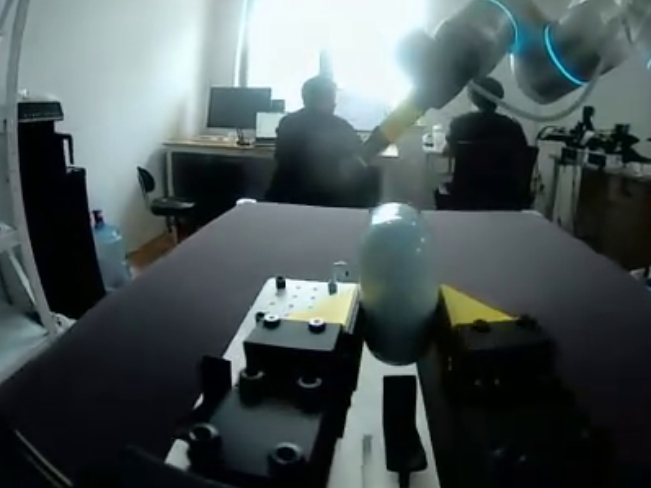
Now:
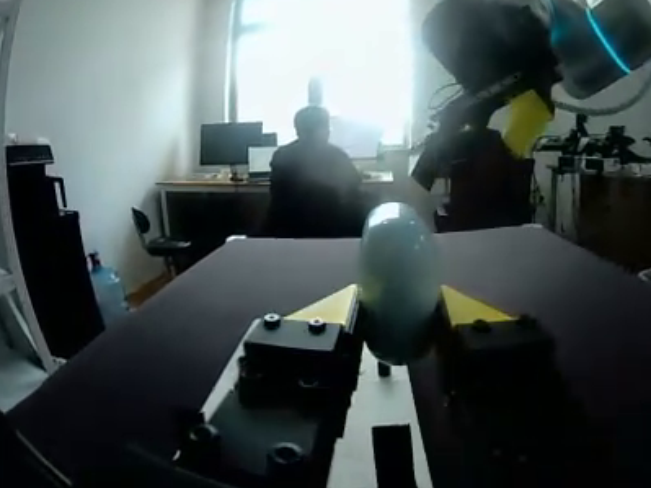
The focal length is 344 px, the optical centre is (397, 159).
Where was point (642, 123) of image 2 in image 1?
[647, 124]
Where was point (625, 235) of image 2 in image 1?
[620, 232]
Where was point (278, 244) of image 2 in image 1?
[285, 211]
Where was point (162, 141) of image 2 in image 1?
[170, 101]
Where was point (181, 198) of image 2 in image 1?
[187, 159]
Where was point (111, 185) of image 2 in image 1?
[118, 143]
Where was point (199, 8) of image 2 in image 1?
out of view
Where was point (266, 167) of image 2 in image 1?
[273, 133]
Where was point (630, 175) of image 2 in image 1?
[631, 174]
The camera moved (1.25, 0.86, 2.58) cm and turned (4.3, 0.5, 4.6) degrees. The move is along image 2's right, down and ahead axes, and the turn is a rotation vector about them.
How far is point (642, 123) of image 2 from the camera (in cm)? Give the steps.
Same point in image 1: (647, 124)
Lens distortion: too large to triangulate
Estimated depth ≈ 266.2 cm
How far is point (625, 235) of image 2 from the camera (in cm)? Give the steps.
Same point in image 1: (620, 232)
Lens distortion: too large to triangulate
Estimated depth ≈ 157.7 cm
